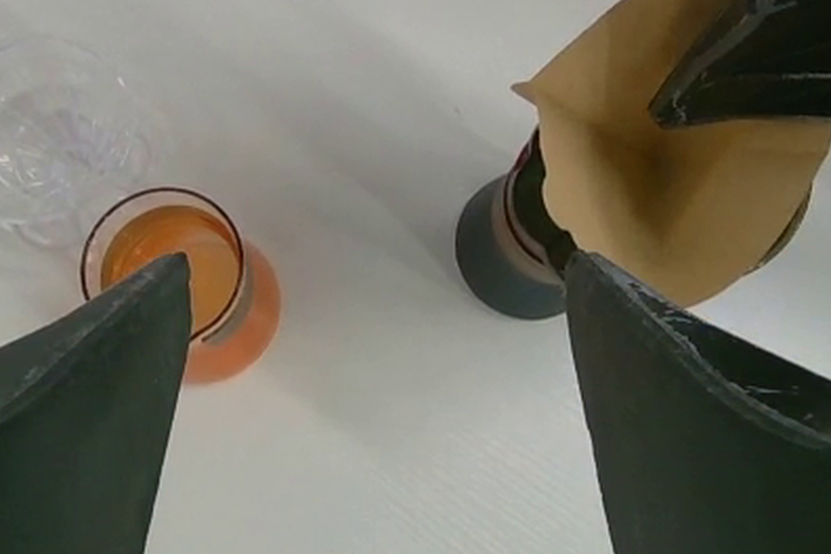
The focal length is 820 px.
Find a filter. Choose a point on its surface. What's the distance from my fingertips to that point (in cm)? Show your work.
Where the fingertips would meet: at (376, 270), depth ≈ 14.9 cm
Filter: at (655, 166), depth ≈ 30.9 cm
Ahead = object depth − fingertip depth = 30.9 − 14.9 = 16.0 cm
Right of the fingertips ≈ 10.3 cm
Down from the fingertips ≈ -2.0 cm
Distance = √(ahead² + right² + down²) = √(16.0² + 10.3² + (-2.0)²) = 19.1 cm
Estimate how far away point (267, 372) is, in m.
0.48
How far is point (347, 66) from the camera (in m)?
0.54
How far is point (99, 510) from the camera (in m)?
0.10
